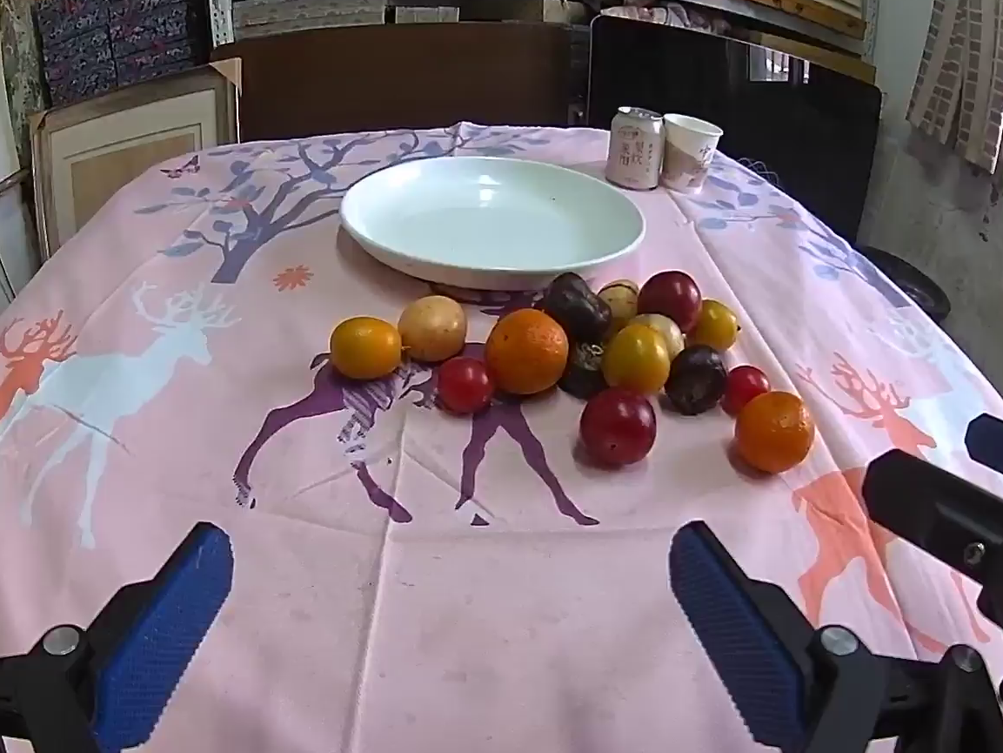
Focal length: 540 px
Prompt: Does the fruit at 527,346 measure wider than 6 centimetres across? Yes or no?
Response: No.

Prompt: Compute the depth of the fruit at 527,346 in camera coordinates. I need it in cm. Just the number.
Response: 27.9

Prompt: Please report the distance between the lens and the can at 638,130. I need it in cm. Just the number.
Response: 52.6

